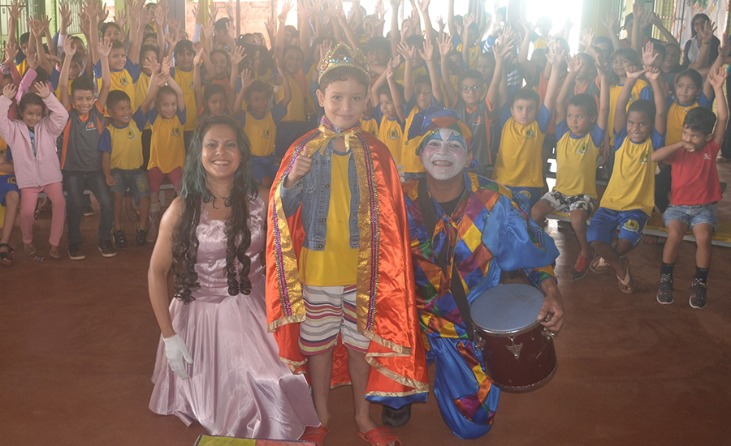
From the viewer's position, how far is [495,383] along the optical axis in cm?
264

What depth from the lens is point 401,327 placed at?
265 centimetres

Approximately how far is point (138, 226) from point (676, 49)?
619cm

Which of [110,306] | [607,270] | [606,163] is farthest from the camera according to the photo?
[606,163]

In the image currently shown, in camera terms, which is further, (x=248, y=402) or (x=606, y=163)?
(x=606, y=163)

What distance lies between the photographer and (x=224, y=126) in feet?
9.33

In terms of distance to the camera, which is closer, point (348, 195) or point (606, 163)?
point (348, 195)

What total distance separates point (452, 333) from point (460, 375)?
0.65 ft

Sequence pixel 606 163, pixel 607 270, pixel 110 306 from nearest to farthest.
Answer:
pixel 110 306 → pixel 607 270 → pixel 606 163

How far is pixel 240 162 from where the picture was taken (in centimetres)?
291

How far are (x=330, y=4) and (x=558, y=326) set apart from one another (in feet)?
19.0

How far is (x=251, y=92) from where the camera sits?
6.21 meters

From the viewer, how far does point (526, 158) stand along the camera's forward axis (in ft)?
18.1

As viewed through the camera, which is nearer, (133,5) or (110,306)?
(110,306)

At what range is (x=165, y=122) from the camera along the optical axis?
6.05 m

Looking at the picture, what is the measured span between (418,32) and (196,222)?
5534 mm

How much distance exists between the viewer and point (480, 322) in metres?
2.58

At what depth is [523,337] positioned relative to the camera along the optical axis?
8.23 ft

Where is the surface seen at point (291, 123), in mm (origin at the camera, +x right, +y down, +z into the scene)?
(-798, -1080, 6809)

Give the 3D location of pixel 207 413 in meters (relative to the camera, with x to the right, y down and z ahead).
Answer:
(-0.72, 0.87, 2.87)

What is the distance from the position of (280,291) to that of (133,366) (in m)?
1.42

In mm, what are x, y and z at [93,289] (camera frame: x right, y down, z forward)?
(-2051, 500, 4734)

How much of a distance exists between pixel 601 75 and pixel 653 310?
220 centimetres
